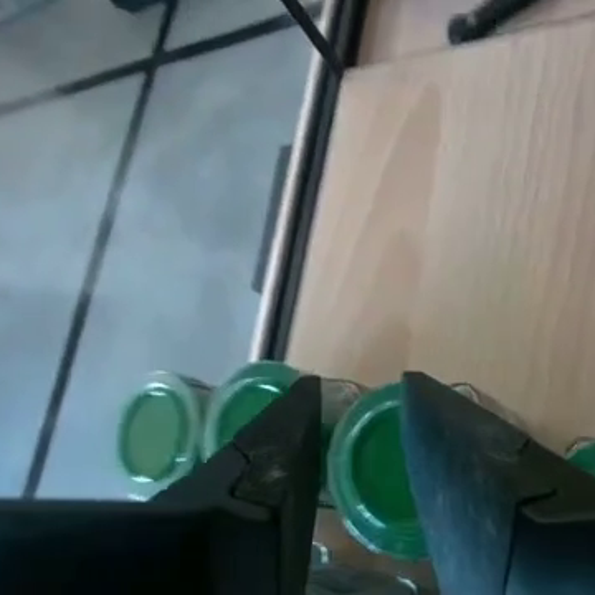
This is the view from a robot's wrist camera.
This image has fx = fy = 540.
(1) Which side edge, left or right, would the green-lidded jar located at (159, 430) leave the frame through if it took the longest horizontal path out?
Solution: Right
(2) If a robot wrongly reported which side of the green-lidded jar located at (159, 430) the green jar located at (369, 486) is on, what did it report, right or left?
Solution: Left
